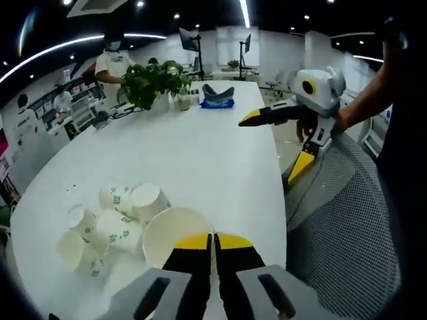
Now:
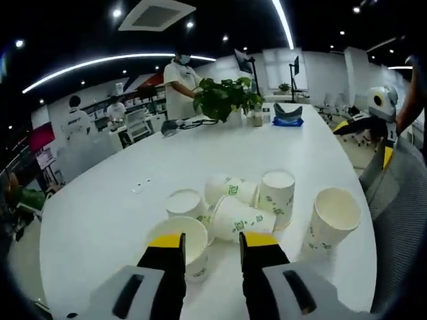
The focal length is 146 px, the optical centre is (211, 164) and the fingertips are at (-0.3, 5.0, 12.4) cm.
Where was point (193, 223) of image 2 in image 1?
[76, 237]
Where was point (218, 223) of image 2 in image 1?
[99, 234]
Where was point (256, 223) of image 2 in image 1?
[122, 238]
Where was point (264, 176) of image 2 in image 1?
[132, 192]
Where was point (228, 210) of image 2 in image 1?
[104, 224]
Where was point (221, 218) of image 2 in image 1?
[101, 231]
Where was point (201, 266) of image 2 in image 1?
[90, 270]
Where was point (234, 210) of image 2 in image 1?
[108, 224]
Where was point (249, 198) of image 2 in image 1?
[130, 207]
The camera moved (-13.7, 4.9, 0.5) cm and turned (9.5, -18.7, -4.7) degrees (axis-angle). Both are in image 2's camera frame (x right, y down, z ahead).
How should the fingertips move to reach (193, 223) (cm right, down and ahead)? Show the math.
In image 1: (76, 237)
Lens distortion: too large to triangulate
Depth by eye ≈ 15.6 cm
Right of the camera ≈ -2.0 cm
Down from the camera ≈ 6.8 cm
From the fingertips = (right, down, depth) − fingertips = (-2.0, 6.8, 15.6) − (-0.3, 5.0, 12.4) = (-1.7, 1.8, 3.2) cm
Between the fingers? no
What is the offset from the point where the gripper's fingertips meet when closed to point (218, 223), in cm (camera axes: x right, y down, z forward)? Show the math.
In image 1: (99, 234)
Lens distortion: too large to triangulate
Depth by eye ≈ 18.6 cm
Right of the camera ≈ 1.0 cm
Down from the camera ≈ 7.9 cm
From the fingertips = (right, down, depth) − fingertips = (1.0, 7.9, 18.6) − (-0.3, 5.0, 12.4) = (1.3, 2.9, 6.2) cm
Between the fingers? no
